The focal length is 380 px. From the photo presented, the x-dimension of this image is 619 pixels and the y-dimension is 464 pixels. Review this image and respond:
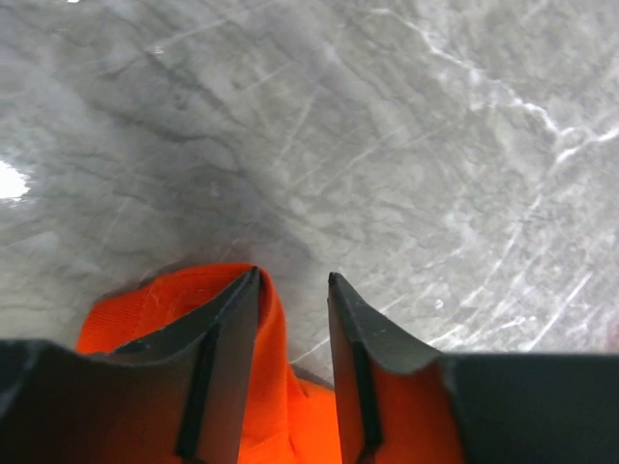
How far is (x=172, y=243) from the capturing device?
0.143 m

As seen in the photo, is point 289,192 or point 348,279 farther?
point 348,279

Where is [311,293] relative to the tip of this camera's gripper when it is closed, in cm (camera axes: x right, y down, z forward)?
(0.8, 1.1, 3.5)

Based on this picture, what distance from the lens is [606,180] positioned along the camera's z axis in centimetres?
26.3

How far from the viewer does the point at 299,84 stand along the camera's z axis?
0.139m

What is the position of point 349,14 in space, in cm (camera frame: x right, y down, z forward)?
(1.5, -8.0, 13.7)

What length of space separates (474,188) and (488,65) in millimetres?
63

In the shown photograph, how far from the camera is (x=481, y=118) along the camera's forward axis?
186 mm

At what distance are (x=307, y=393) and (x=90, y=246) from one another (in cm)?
12.7

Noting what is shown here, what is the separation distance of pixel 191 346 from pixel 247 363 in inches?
1.99

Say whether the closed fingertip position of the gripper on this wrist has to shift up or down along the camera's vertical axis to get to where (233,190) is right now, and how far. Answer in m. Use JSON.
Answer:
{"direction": "up", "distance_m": 0.034}

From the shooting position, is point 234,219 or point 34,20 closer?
point 34,20

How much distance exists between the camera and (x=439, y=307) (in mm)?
237

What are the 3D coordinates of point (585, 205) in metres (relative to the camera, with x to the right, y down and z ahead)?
(0.196, -0.021, 0.264)

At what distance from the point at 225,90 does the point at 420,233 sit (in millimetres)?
123

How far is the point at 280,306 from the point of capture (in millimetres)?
164

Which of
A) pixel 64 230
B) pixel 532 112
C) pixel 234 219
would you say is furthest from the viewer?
pixel 532 112

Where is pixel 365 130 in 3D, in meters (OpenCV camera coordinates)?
(0.024, -0.044, 0.160)

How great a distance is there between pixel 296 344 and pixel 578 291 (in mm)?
267

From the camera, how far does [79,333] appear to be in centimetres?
14.1

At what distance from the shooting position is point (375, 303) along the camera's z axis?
0.208 m

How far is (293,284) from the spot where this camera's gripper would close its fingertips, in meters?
0.029

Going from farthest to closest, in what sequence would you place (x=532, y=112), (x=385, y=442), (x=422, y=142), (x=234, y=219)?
(x=532, y=112)
(x=422, y=142)
(x=234, y=219)
(x=385, y=442)

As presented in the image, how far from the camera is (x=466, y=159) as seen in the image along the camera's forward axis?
0.634ft

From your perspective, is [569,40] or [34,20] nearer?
[34,20]

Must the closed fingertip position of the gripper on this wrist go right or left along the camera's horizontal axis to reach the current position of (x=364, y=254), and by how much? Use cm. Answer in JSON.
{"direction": "right", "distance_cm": 3.4}

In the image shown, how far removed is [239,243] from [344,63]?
81 millimetres
